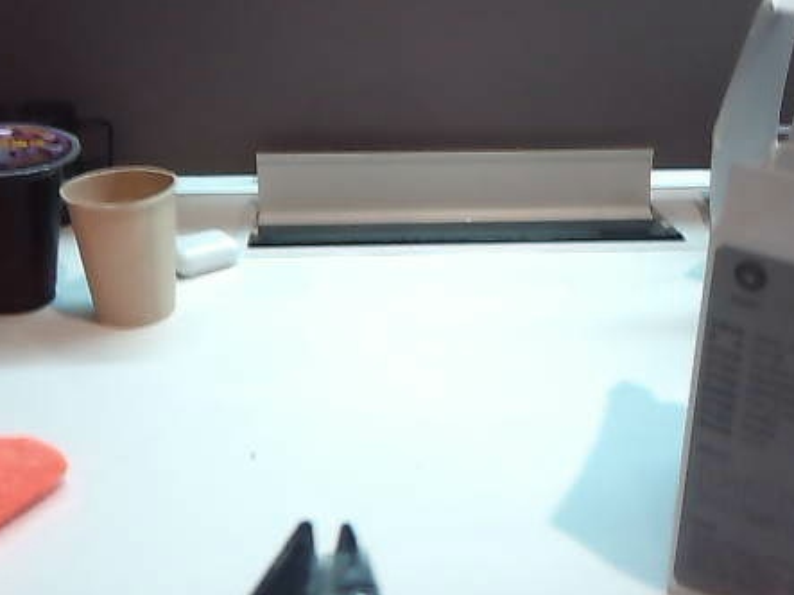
In the real world, how long is the paper cup near x=122, y=208? I need it in cm.
Answer:
10.9
